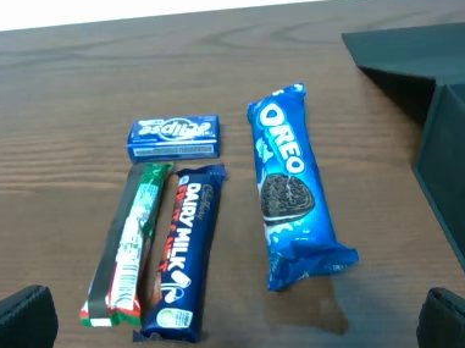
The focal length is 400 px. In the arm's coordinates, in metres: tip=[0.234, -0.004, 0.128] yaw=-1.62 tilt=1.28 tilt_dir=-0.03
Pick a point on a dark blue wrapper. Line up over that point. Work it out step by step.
Dark blue wrapper: at (175, 315)
Spot straight below the gripper: below the image
Gap right in the image ≈ -0.043 m
Gap up in the image ≈ 0.061 m
Image right, in the arm's axes = (cos(yaw), sin(yaw)) = (cos(-1.62), sin(-1.62)) = (-0.049, -0.999)
Image up, in the arm's axes = (-sin(yaw), cos(yaw)) = (0.999, -0.049)
Move = gap right · image right + gap up · image up = -0.043 · (-0.049, -0.999) + 0.061 · (0.999, -0.049) = (0.063, 0.040) m
New position = tip + move = (0.234, -0.004) + (0.063, 0.040) = (0.297, 0.036) m
Distance to move = √(0.063² + 0.040²) = 0.075 m
Lined up before the move (within 0.02 m)? 0.075 ≥ 0.02, so no
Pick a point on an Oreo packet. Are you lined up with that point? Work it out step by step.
Oreo packet: at (308, 253)
Spot straight below the gripper: below the image
Gap right in the image ≈ 0.035 m
Gap up in the image ≈ 0.088 m
Image right, in the arm's axes = (cos(yaw), sin(yaw)) = (cos(-1.62), sin(-1.62)) = (-0.049, -0.999)
Image up, in the arm's axes = (-sin(yaw), cos(yaw)) = (0.999, -0.049)
Move = gap right · image right + gap up · image up = 0.035 · (-0.049, -0.999) + 0.088 · (0.999, -0.049) = (0.086, -0.039) m
New position = tip + move = (0.234, -0.004) + (0.086, -0.039) = (0.320, -0.043) m
Distance to move = √(0.086² + (-0.039)²) = 0.094 m
Lined up (within 0.02 m)? 0.094 ≥ 0.02, so no
